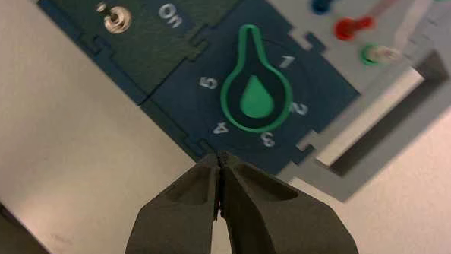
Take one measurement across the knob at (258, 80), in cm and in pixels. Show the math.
True span: about 3.8 cm
Endpoints: (231, 72), (291, 91)
Span in the image = sqrt((291 - 231)^2 + (91 - 72)^2) = 63 px
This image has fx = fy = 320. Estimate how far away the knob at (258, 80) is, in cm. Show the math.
Distance from the camera = focal length * true span / span in the image = 320 * 3.8 / 63 = 19.3 cm
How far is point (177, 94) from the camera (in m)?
0.22
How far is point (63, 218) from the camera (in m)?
0.33
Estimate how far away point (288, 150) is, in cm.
21.7
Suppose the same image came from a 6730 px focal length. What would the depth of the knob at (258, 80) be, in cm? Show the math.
Distance from the camera = focal length * true span / span in the image = 6730 * 3.8 / 63 = 405.9 cm
